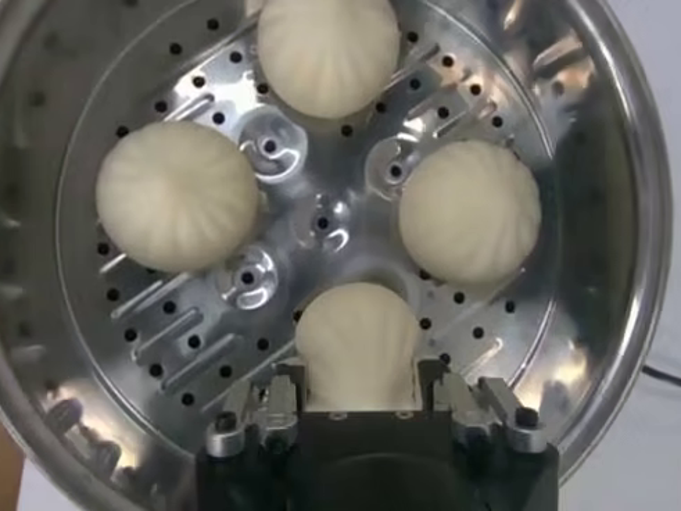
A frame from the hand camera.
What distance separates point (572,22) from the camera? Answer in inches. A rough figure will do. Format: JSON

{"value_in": 8}

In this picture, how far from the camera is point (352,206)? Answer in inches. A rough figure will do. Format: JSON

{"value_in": 10}

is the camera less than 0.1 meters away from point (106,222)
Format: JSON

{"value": false}

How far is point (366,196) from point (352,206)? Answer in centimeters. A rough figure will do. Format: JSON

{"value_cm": 1}

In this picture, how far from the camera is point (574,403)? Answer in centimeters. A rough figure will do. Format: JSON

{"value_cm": 20}

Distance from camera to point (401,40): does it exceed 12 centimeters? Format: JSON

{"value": true}

